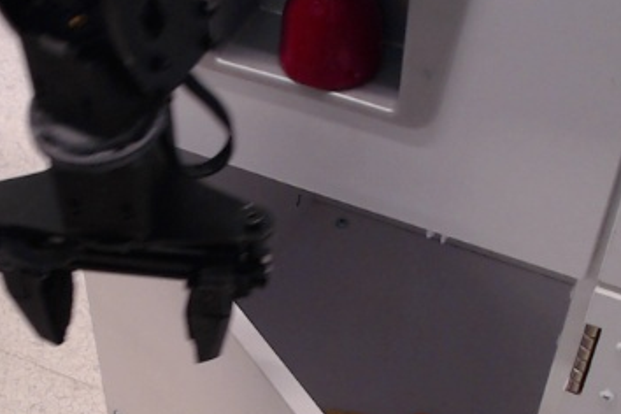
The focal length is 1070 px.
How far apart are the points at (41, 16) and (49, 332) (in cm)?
13.9
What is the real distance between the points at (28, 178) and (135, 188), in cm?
5.3
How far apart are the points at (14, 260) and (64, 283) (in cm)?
4.1
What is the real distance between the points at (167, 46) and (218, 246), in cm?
8.3
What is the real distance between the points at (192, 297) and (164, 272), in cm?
1.5
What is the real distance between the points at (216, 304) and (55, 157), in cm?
8.4
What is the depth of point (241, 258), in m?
0.356
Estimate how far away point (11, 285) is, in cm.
36.6
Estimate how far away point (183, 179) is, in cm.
35.3
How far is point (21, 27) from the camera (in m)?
0.281
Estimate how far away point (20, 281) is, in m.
0.363
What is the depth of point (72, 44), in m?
0.277
